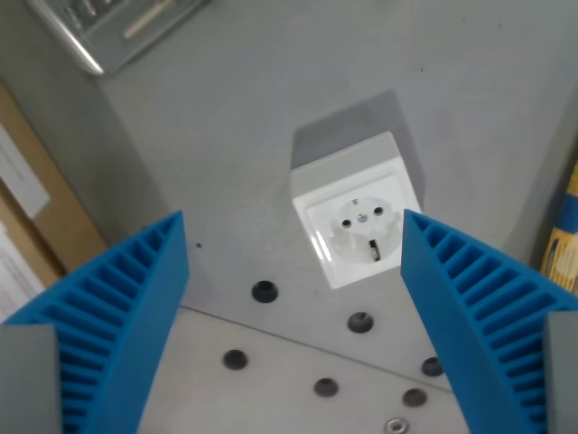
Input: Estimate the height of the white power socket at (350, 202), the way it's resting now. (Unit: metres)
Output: 0.049 metres
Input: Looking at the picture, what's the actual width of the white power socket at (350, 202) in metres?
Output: 0.060 metres
